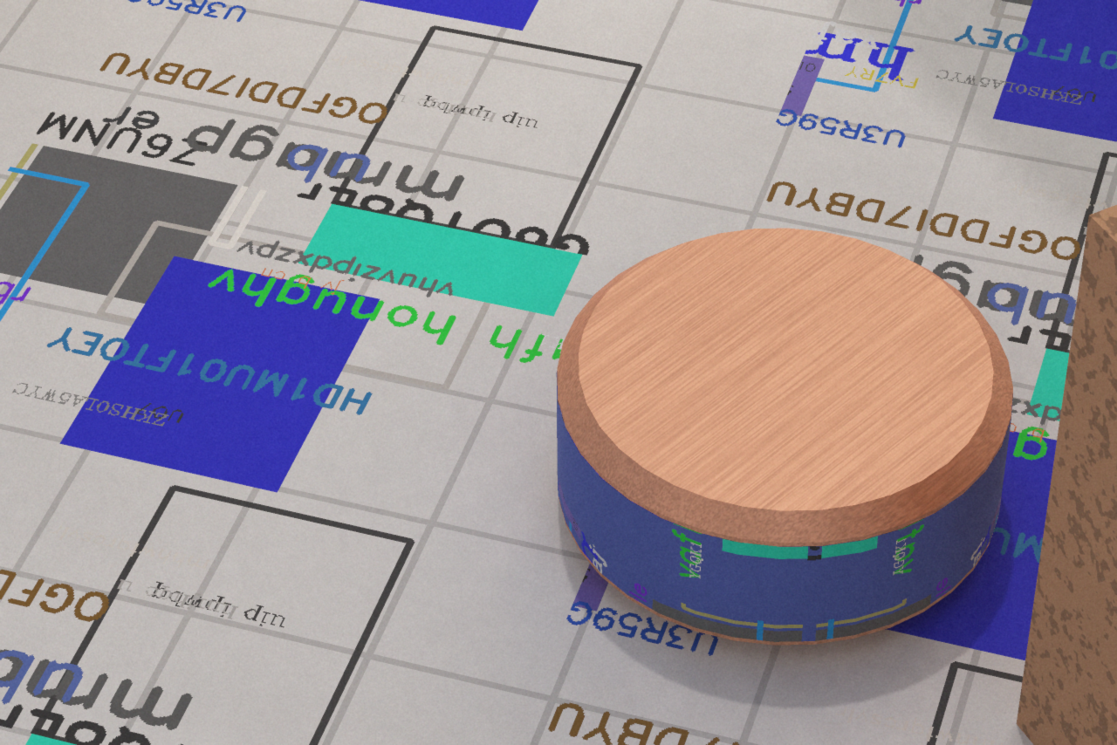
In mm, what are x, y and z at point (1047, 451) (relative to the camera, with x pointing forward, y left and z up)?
(624, -96, -15)

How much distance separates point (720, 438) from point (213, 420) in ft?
0.367

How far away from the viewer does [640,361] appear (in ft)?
1.942

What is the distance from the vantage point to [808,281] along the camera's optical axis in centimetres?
60.8

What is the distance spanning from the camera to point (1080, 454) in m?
0.518

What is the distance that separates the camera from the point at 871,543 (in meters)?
0.566

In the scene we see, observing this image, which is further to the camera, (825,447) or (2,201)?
(2,201)

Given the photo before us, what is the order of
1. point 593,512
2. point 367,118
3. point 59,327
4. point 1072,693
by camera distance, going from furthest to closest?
point 367,118, point 59,327, point 593,512, point 1072,693

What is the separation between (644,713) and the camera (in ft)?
1.887

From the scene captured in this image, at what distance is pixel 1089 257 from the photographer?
0.495 meters

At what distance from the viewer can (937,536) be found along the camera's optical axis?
0.575 m

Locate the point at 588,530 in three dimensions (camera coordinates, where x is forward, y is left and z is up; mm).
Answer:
(591, -6, -29)

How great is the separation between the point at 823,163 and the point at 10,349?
178mm

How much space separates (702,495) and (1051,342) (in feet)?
0.372

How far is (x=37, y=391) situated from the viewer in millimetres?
638

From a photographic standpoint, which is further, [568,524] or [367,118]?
[367,118]

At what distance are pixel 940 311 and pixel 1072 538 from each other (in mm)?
82

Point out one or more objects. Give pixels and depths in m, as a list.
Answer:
- can (782, 435): 0.577 m
